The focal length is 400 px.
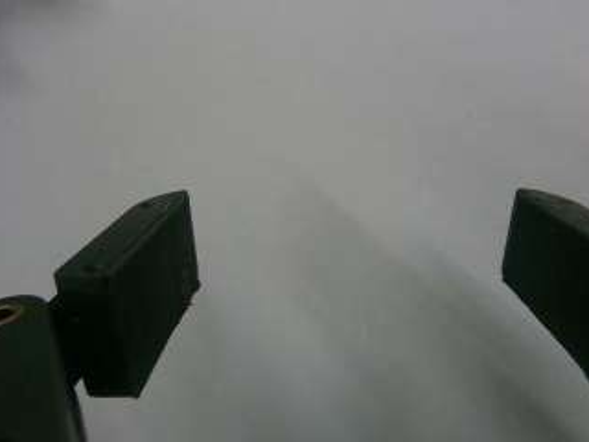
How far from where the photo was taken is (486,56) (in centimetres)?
15.8

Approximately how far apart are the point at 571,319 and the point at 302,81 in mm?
143

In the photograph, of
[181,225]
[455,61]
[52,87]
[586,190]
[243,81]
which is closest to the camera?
[181,225]

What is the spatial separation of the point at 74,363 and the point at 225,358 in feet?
0.221

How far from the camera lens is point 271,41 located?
198mm

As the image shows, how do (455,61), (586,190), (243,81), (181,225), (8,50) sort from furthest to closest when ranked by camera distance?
1. (8,50)
2. (243,81)
3. (455,61)
4. (586,190)
5. (181,225)

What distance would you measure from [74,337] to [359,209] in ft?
0.330

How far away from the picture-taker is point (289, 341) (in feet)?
0.429

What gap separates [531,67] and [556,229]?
104 millimetres

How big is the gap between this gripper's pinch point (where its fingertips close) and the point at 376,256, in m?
0.028

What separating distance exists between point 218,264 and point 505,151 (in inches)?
4.42

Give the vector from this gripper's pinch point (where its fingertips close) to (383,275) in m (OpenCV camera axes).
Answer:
(0.014, 0.012, 0.021)

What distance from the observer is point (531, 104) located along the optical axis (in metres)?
0.144

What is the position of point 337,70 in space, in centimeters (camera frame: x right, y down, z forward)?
(2.0, -6.7, 17.8)

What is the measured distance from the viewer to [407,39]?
17.4cm

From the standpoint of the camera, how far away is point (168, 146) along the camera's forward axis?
18.5 centimetres

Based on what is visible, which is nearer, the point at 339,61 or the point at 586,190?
the point at 586,190

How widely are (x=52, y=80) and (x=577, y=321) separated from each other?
0.270m

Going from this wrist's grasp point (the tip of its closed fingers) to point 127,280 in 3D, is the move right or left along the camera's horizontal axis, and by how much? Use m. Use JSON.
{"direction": "left", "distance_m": 0.045}

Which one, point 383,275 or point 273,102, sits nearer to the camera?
point 383,275

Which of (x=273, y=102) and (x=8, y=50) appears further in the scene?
(x=8, y=50)

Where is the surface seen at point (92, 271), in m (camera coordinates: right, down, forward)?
(-0.033, 0.008, 0.069)

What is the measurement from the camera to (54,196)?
0.191m

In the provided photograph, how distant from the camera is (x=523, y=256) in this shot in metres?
0.089

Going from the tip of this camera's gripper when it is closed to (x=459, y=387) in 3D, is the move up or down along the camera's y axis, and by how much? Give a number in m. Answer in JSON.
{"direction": "down", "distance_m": 0.042}

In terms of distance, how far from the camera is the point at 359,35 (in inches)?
7.22

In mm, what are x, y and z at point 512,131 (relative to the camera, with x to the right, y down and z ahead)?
(80, -33, 141)
